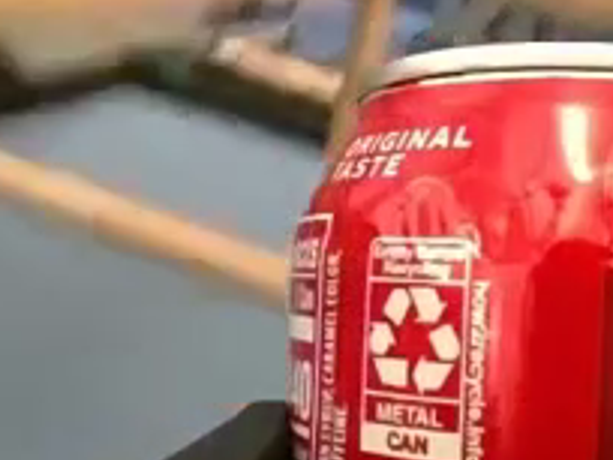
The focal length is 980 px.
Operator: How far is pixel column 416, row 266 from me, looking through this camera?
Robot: ~9 centimeters
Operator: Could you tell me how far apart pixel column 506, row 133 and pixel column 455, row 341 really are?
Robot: ~2 centimeters
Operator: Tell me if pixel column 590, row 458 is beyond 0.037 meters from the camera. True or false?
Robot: true
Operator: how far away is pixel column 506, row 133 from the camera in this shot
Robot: ~9 centimeters
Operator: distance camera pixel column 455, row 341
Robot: ~8 centimeters
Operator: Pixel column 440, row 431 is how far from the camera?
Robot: ~8 centimeters
